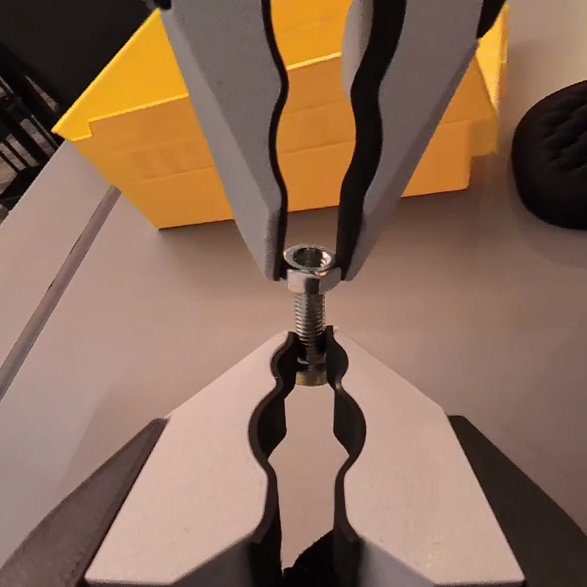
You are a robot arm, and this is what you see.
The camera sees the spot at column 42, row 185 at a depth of 59.7 cm.
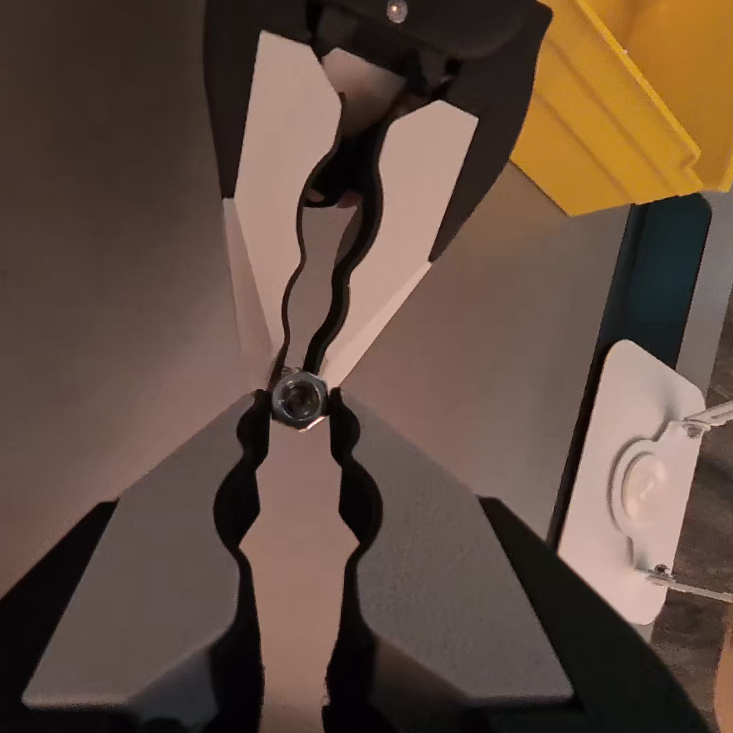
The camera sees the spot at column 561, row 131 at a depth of 36.5 cm.
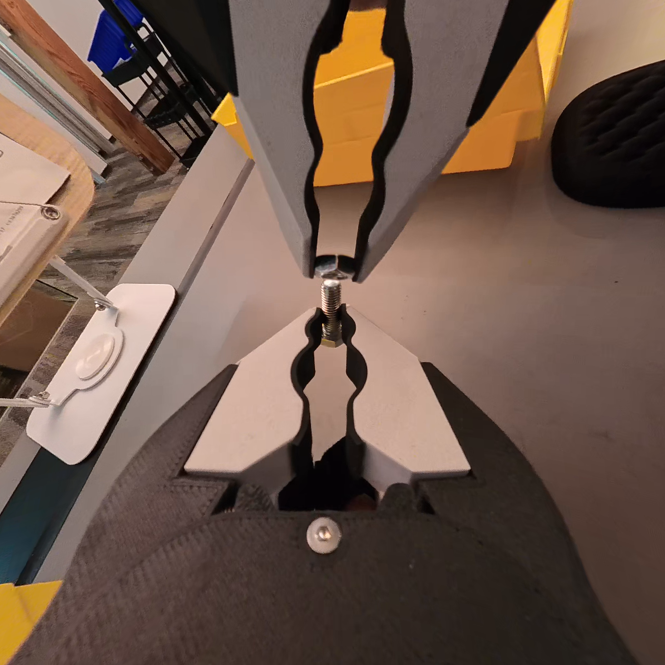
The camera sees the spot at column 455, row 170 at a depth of 26.5 cm.
